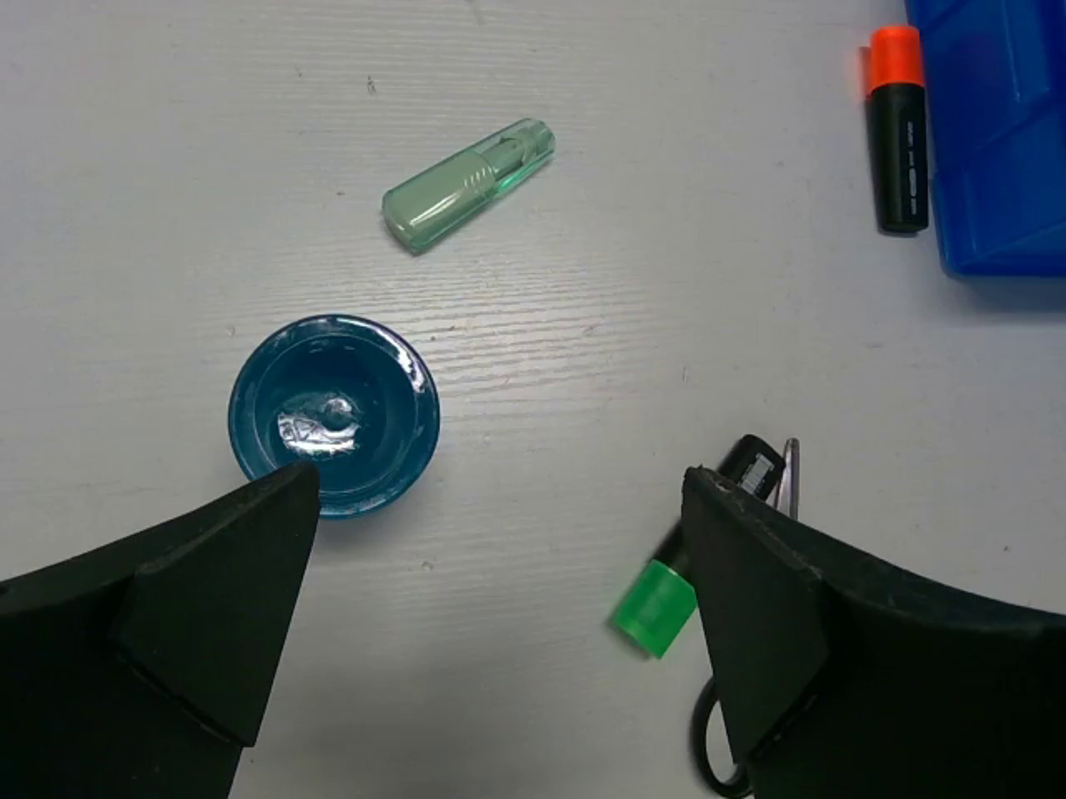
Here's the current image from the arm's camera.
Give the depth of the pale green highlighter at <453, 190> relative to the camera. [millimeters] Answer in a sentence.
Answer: The z-distance from the camera to the pale green highlighter at <453, 190> is 276 millimeters.
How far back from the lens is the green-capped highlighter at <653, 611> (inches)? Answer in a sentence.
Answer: The range from the camera to the green-capped highlighter at <653, 611> is 10.5 inches.
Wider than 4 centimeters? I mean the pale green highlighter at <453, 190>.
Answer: No.
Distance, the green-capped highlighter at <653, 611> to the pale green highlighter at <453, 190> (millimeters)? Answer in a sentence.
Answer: A string stretched from the green-capped highlighter at <653, 611> to the pale green highlighter at <453, 190> would measure 194 millimeters.
